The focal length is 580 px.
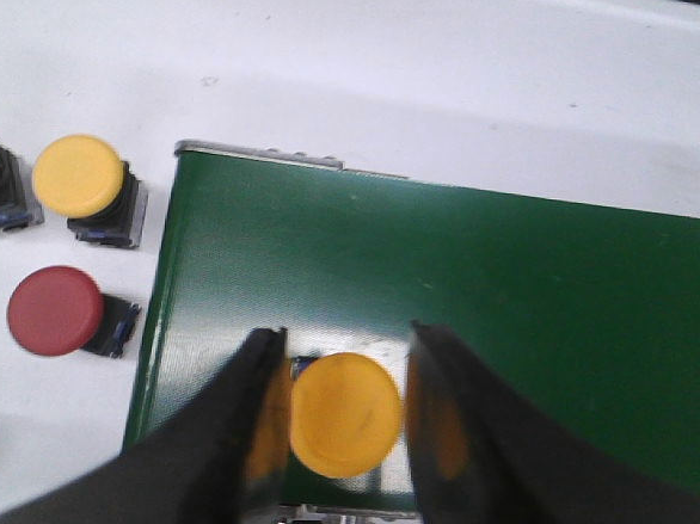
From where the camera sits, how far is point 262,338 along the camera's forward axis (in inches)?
4.58

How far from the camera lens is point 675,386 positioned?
28.1 cm

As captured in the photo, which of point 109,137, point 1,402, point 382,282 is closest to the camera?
point 382,282

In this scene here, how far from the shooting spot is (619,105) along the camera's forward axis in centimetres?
38.3

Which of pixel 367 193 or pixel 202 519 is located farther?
pixel 367 193

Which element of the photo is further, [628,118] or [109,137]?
[628,118]

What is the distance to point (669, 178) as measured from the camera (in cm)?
37.6

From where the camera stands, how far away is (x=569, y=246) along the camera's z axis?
28.6cm

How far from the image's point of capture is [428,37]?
0.375 metres

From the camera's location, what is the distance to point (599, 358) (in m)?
0.279

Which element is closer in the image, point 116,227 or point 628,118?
point 116,227

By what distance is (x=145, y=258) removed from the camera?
1.065 feet

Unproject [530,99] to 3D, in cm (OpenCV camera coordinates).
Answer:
(11.7, -10.5, 37.5)

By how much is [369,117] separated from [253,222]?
12.8cm

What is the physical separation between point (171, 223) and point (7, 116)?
145mm

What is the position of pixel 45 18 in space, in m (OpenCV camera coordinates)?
(-0.181, -0.145, 0.343)

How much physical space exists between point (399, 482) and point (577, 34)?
1.018 feet

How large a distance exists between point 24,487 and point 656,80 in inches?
17.53

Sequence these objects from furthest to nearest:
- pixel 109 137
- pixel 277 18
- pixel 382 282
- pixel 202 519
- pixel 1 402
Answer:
pixel 277 18
pixel 109 137
pixel 1 402
pixel 382 282
pixel 202 519

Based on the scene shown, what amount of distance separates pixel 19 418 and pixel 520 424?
0.299 m

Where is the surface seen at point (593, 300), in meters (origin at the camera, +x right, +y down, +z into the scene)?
(0.116, 0.018, 0.283)

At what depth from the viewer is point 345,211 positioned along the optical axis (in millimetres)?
275

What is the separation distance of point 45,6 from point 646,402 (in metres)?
0.392
